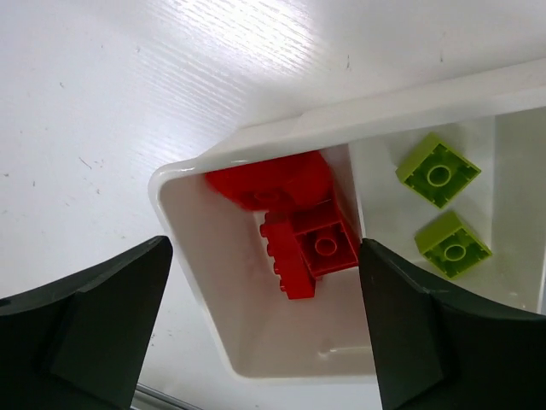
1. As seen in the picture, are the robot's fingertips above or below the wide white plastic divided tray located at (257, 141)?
below
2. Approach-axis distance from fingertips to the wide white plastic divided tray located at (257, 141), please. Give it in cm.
3.3 centimetres
